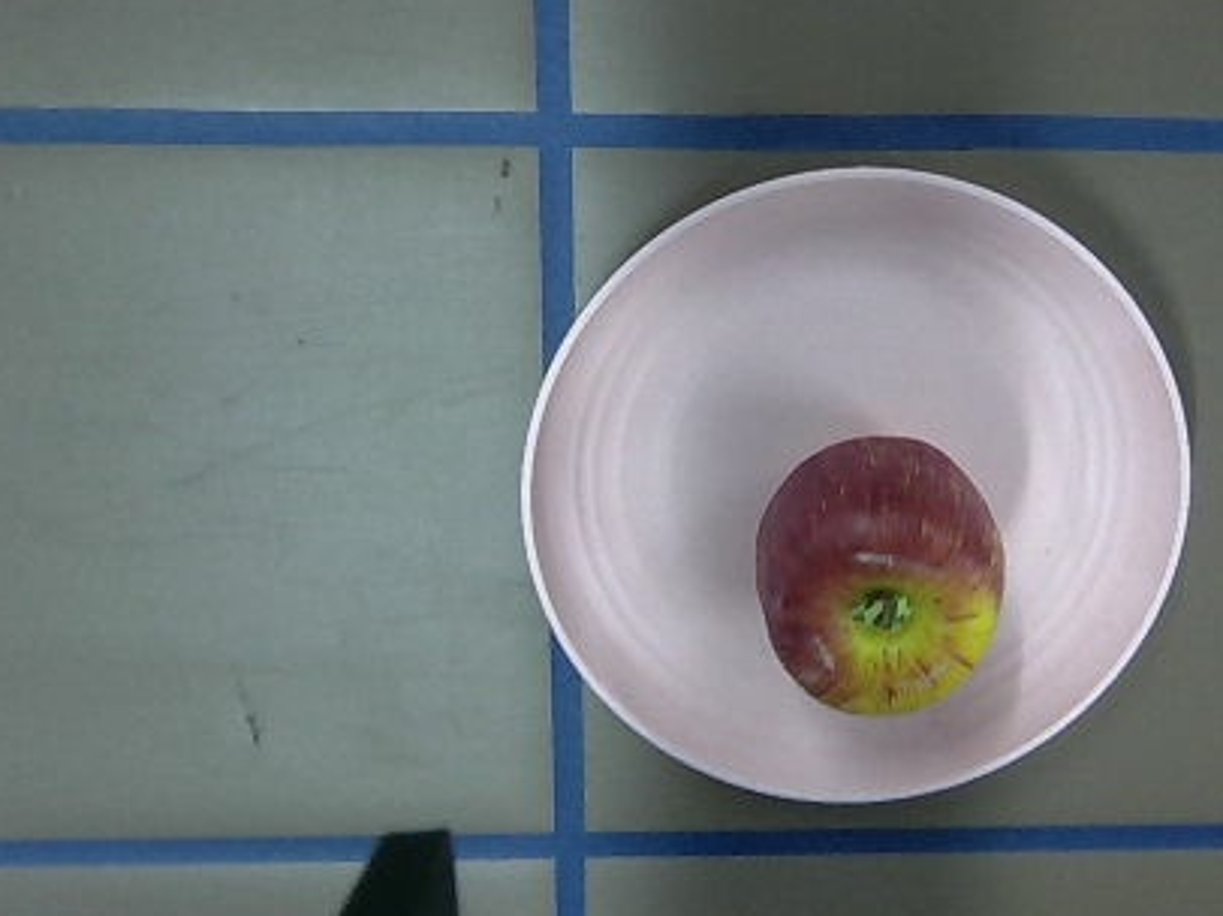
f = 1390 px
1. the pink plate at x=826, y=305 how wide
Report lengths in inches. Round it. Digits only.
8
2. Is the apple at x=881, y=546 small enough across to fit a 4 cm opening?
no
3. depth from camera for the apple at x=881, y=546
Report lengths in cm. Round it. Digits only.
37
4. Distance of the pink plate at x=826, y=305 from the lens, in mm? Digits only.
423
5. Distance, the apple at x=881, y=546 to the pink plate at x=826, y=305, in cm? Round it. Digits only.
8
